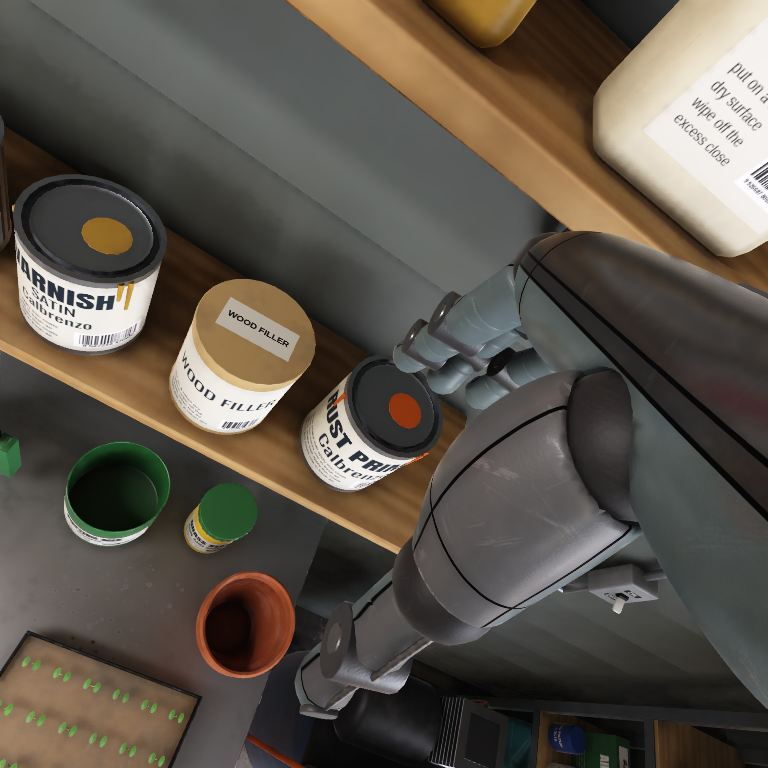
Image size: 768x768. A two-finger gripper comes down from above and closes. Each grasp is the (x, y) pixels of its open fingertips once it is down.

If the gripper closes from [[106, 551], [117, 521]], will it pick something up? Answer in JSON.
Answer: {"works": true}

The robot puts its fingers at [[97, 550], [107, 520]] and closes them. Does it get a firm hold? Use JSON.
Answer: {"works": true}

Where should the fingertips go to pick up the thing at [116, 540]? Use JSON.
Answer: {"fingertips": [[99, 552], [103, 517]]}

